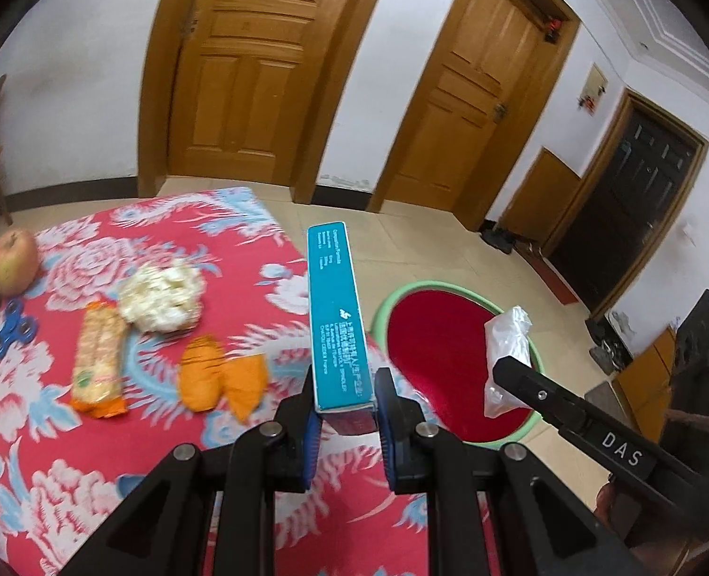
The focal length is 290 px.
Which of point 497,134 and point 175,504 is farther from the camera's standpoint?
point 497,134

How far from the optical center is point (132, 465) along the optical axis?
0.387ft

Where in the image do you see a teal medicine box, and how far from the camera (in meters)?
(337, 318), 0.106 meters

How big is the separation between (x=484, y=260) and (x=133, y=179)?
2.171m

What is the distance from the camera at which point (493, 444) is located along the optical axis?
0.243m

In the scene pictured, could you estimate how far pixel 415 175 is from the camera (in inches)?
74.12

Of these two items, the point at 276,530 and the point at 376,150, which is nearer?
the point at 276,530

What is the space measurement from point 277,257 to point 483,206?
205.7 cm

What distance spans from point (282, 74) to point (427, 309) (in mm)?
1475

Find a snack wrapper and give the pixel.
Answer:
[98, 361]

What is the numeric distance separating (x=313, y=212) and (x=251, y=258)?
1298 millimetres

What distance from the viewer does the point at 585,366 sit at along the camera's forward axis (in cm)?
134.9

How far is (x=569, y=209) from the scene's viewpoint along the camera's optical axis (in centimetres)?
206.0

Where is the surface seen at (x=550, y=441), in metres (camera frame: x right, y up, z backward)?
(0.815, -0.622, -0.867)

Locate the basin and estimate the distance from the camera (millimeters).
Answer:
[381, 309], 333 millimeters

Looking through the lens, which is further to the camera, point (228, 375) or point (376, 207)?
point (376, 207)

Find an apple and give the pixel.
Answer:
(14,262)

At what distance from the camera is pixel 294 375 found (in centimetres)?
21.2

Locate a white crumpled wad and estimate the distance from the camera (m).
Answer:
(161,297), 0.176 m

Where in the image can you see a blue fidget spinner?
(14, 328)

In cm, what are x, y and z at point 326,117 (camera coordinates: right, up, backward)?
(-13.3, 84.0, -124.2)

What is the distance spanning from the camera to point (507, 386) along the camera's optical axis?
139 mm

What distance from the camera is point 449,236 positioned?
1.877m
